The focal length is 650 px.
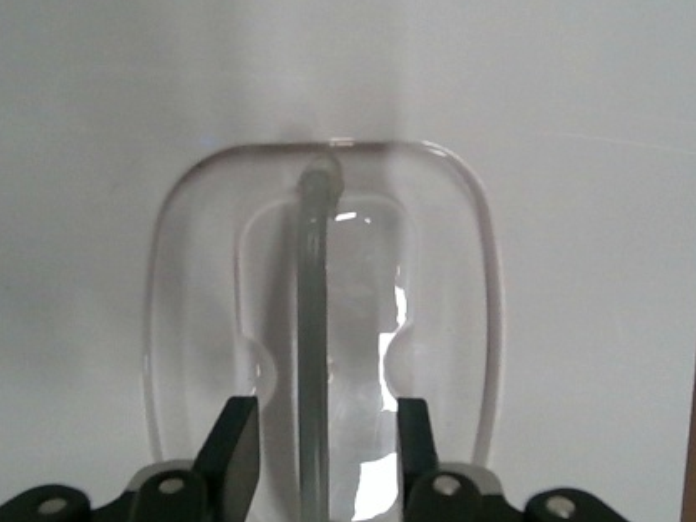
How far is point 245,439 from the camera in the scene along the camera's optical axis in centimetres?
15.4

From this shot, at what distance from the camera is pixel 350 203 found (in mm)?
171

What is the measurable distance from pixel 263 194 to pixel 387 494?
95mm

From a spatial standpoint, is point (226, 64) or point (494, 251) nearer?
point (226, 64)

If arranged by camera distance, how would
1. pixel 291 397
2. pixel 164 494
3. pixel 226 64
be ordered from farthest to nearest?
pixel 291 397 > pixel 226 64 > pixel 164 494

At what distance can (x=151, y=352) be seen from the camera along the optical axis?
17.3cm

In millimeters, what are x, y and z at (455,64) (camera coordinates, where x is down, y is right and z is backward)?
(-52, 28, -166)

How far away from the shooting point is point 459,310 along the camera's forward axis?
0.18m

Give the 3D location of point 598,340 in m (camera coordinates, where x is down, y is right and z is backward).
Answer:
(0.024, 0.075, -0.194)

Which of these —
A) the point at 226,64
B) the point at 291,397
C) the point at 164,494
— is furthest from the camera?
the point at 291,397

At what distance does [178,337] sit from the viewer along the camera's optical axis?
0.17 m

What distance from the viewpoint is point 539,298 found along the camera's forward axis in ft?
0.61

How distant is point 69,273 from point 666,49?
0.17m

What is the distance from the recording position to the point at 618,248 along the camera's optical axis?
0.615ft

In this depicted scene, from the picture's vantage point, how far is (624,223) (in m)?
0.19

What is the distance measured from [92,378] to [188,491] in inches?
2.51

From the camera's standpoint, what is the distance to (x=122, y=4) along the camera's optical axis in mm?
150

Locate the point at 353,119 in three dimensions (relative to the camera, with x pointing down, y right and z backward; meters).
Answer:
(-0.037, 0.002, -0.166)

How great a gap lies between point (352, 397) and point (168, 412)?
0.163 feet

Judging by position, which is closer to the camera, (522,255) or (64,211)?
(64,211)
